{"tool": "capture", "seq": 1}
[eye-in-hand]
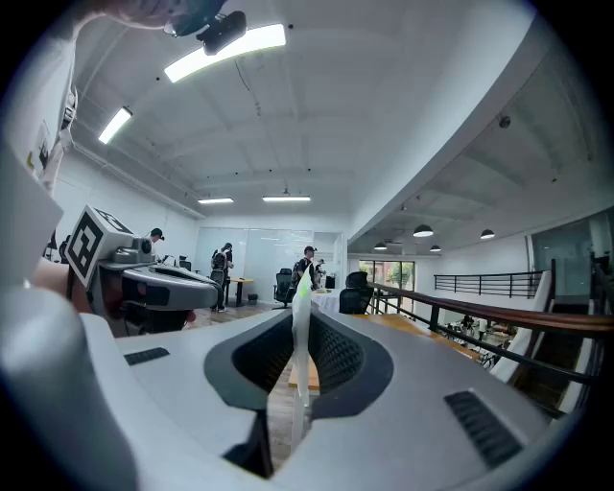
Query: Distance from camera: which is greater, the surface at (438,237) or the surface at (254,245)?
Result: The surface at (438,237), I'd say.
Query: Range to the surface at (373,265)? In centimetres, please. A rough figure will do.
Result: The surface at (373,265) sits about 698 centimetres away.
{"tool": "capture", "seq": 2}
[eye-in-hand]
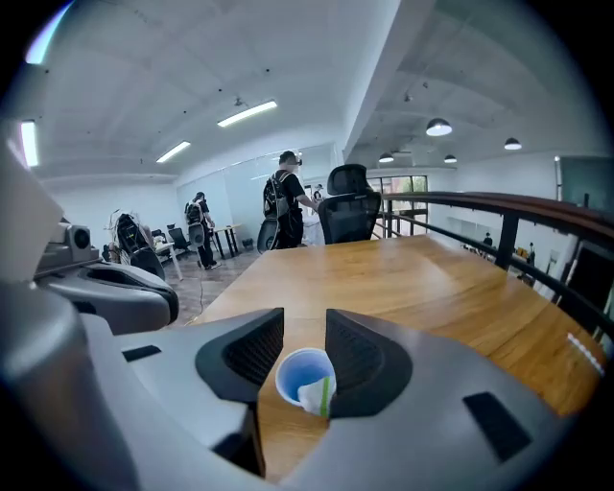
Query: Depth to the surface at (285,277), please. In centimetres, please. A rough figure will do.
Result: Close to 54 centimetres.
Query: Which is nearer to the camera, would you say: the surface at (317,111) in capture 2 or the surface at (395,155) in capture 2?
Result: The surface at (317,111) in capture 2, by the look of it.
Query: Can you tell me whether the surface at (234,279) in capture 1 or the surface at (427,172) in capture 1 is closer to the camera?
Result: The surface at (427,172) in capture 1, it seems.
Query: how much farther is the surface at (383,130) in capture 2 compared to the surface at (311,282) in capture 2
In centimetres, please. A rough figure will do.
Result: Looks like 352 centimetres.
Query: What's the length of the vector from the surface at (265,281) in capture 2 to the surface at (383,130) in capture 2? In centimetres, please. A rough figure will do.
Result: Roughly 607 centimetres.
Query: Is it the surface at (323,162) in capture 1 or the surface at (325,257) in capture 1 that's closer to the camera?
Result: Should be the surface at (323,162) in capture 1.
